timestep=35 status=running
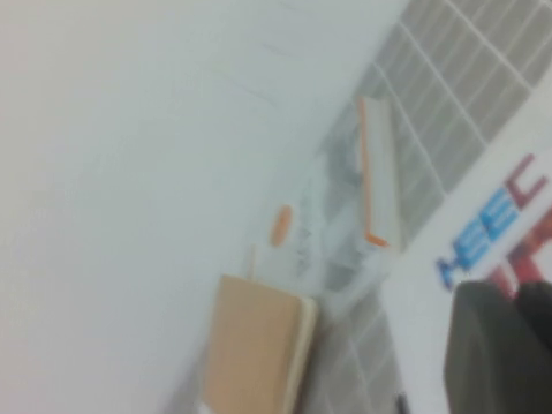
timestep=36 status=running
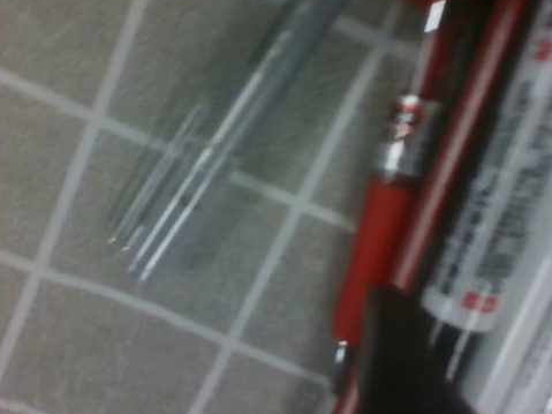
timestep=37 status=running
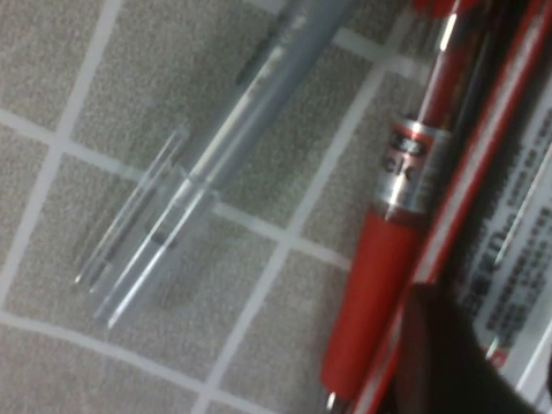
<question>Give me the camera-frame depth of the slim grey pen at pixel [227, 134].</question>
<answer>13.3 centimetres.</answer>
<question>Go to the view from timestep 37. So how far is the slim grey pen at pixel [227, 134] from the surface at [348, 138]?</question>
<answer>2.5 centimetres.</answer>
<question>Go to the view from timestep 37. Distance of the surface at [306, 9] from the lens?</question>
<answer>12.4 centimetres.</answer>
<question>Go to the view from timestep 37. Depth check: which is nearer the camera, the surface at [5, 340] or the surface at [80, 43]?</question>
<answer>The surface at [80, 43].</answer>
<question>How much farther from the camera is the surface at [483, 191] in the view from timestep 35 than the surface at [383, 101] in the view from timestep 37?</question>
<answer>31.6 centimetres.</answer>
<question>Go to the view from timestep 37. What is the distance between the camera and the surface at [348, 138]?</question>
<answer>14.1 centimetres.</answer>
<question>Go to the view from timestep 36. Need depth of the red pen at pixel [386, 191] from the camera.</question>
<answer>14.8 centimetres.</answer>
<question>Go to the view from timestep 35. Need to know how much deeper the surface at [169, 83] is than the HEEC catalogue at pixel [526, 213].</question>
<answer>36.2 centimetres.</answer>
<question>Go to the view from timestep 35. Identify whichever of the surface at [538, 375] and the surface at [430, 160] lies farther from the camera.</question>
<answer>The surface at [430, 160].</answer>
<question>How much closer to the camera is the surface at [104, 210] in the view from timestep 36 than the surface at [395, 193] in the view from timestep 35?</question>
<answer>41.6 centimetres.</answer>
